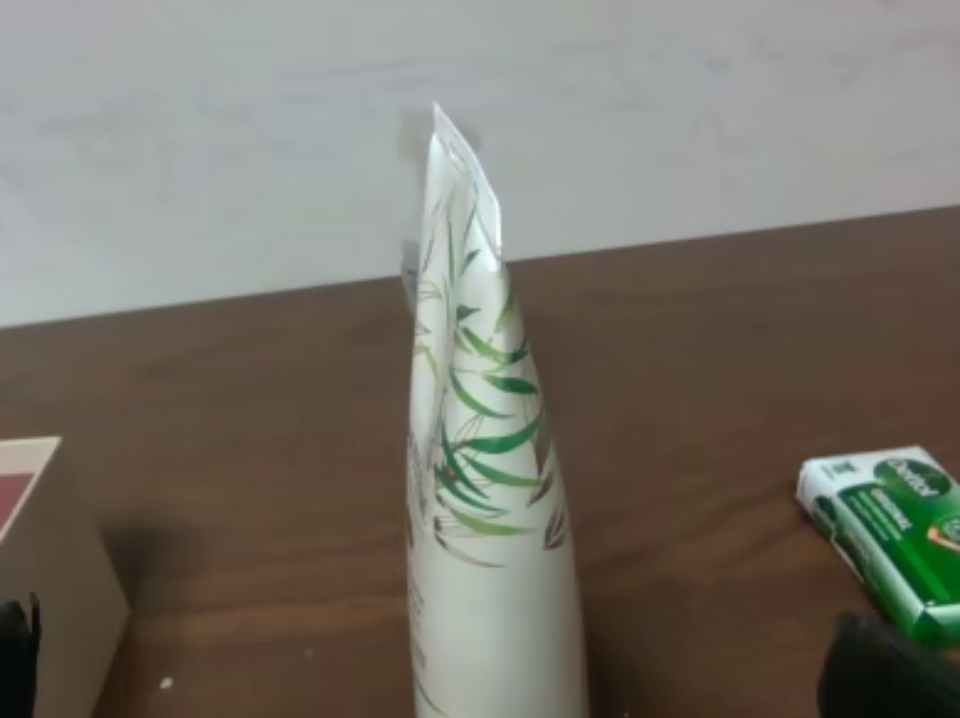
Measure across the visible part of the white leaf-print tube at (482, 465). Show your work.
Real span ~ 3.3 cm
Edges: (407, 472), (555, 460)
Span in the image = sqrt((555 - 407)**2 + (472 - 460)**2) = 148 px
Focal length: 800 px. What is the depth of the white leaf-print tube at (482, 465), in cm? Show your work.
Distance = focal length * real span / span in the image = 800 * 3.3 / 148 = 17.8 cm
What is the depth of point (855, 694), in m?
0.089
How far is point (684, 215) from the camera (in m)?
0.599
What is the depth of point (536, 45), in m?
0.528
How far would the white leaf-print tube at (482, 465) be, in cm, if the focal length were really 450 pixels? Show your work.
Distance = focal length * real span / span in the image = 450 * 3.3 / 148 = 10.0 cm
